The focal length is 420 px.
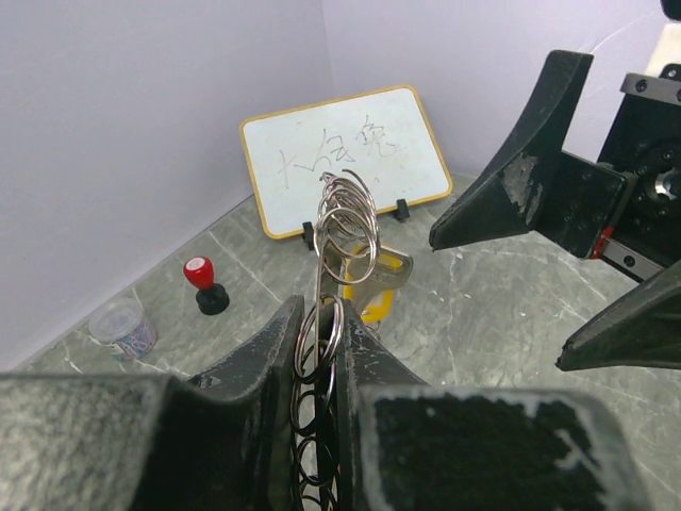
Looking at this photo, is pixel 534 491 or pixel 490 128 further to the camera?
pixel 490 128

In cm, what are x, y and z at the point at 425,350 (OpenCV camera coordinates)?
(9.5, 10.3, 46.5)

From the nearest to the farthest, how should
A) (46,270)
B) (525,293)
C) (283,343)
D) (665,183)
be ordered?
(283,343) < (665,183) < (525,293) < (46,270)

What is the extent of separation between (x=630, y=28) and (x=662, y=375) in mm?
425

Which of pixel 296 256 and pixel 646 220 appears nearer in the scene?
pixel 646 220

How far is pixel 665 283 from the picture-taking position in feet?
0.475

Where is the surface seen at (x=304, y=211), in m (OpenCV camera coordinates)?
(-0.052, -0.071, 0.629)

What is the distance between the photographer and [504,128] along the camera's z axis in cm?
69.3

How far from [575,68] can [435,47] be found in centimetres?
54.0

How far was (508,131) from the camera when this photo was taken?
2.268 ft

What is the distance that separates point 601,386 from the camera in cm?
40.4

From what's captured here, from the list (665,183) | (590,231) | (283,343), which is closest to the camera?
(283,343)

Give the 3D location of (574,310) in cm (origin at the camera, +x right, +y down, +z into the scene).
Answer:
(27.1, 6.0, 47.8)

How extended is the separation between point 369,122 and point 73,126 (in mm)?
417

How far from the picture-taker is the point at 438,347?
46.5cm

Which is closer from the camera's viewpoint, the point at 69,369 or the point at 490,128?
the point at 69,369

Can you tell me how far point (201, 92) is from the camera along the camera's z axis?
63.6 centimetres

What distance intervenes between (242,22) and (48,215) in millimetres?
403

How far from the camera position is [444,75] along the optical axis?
70.0cm

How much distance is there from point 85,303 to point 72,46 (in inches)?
13.42

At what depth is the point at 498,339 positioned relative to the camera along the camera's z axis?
0.463m

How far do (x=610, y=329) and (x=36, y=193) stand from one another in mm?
599

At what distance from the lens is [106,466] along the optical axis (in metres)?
0.029
